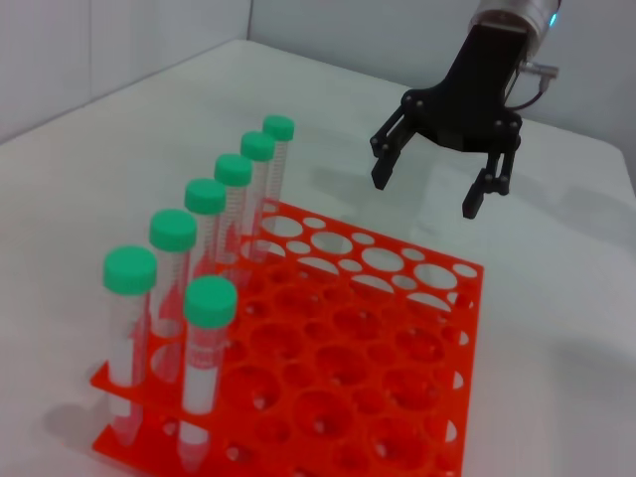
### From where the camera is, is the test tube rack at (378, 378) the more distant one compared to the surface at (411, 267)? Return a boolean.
false

